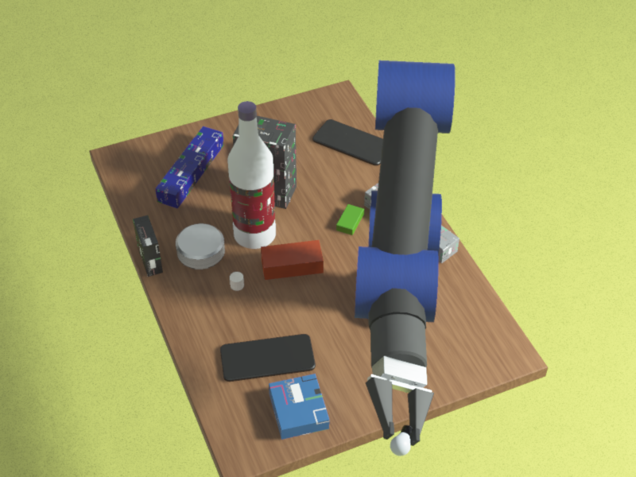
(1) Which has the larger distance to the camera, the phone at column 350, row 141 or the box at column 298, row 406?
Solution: the phone
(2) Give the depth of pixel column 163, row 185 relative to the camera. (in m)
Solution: 1.95 metres
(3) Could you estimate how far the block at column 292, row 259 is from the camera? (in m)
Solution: 1.83 metres
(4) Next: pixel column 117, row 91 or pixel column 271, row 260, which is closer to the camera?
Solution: pixel column 271, row 260
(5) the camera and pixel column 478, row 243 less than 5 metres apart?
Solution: yes
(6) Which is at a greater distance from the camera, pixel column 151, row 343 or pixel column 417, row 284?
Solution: pixel column 151, row 343
